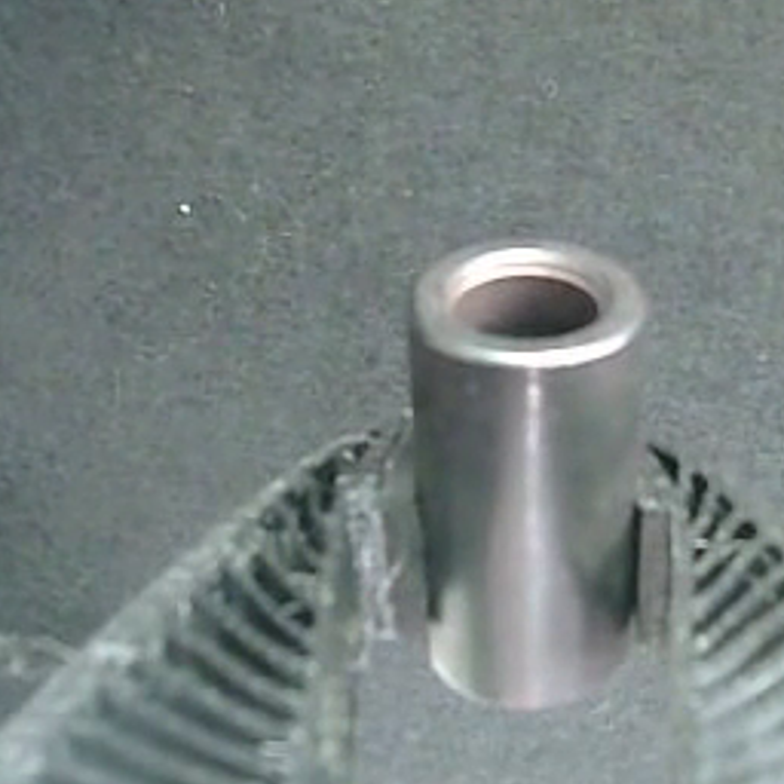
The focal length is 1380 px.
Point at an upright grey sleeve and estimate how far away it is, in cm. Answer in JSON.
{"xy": [525, 460], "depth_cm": 11.2}
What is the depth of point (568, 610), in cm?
11.9
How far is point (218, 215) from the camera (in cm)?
22.1
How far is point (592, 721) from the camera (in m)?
0.24
